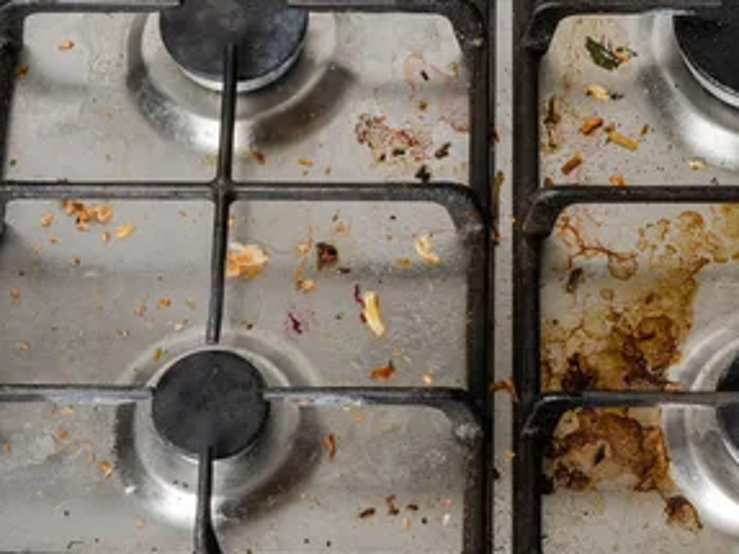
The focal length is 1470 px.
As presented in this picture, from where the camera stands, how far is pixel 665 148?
34.7 inches

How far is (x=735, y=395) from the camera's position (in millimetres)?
769

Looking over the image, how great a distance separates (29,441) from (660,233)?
1.26ft

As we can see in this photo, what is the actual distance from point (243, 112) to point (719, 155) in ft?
0.95

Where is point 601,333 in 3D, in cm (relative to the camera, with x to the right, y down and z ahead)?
(13, 3, 84)

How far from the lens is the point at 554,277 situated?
0.86m

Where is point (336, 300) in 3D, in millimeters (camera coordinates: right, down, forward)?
(-19, 14, 865)

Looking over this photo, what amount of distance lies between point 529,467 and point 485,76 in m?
0.24

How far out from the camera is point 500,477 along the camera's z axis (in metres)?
0.81

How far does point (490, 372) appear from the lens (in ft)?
2.71

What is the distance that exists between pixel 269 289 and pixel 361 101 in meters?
0.13

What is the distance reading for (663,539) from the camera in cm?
80

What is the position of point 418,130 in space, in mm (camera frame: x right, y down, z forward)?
(30, -90, 901)

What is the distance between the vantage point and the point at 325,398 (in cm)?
78

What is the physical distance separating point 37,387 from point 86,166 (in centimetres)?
17

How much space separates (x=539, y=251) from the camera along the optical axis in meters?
0.86

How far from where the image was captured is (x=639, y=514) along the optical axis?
0.80 m

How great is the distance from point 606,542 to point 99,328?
1.04ft
